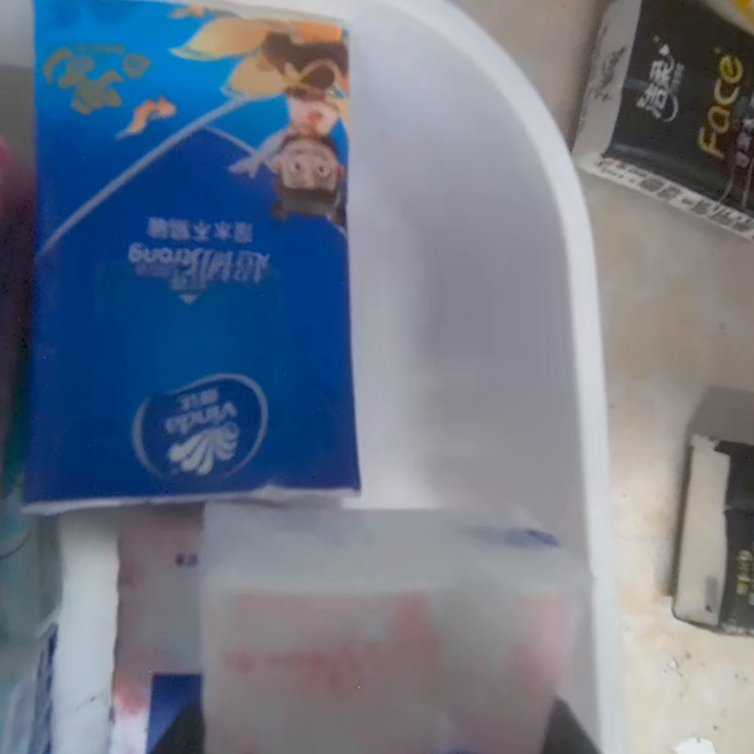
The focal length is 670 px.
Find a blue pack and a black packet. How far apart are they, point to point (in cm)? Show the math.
Blue pack: at (189, 104), depth ≈ 10.8 cm
Black packet: at (702, 116), depth ≈ 17.7 cm
Offset in the image plane ≈ 11.8 cm
Depth offset = 17.7 − 10.8 = 6.9 cm
Straight-line distance = √(offset in the image plane² + depth offset²) = √(11.8² + 6.9²) = 13.7 cm
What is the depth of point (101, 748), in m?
0.15
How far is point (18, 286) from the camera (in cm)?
10.9
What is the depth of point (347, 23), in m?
0.12
